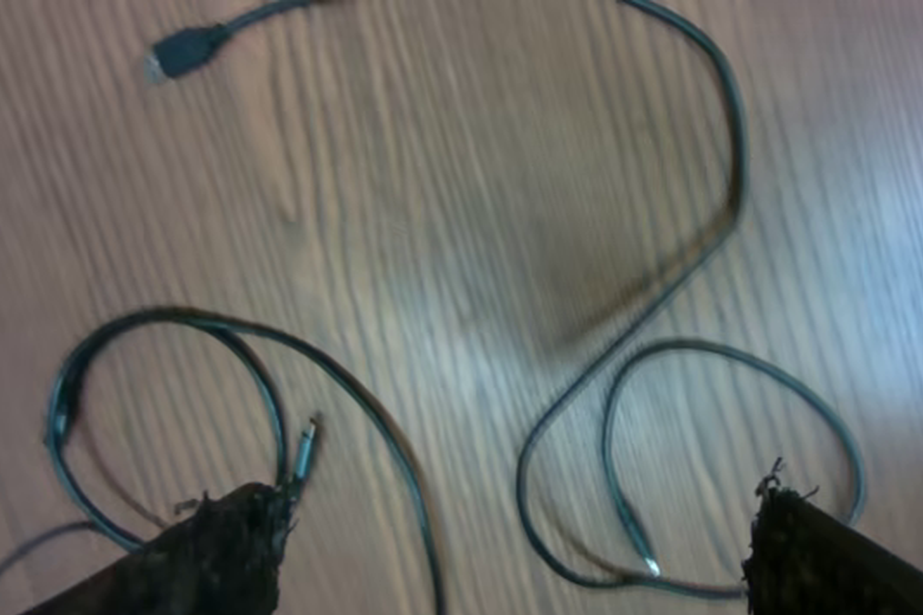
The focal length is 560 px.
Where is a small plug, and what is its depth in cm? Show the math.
Pixel: (187, 49)
Opposite edges: (146, 70), (227, 30)
Size in pixels = sqrt((227 - 146)^2 + (70 - 30)^2) = 90 px
Actual size ≈ 4.6 cm
Depth = focal length * actual size / size in pixels = 560 * 4.6 / 90 = 28.6 cm
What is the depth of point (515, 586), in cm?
28.8
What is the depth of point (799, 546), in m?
0.083
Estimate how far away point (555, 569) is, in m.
0.285
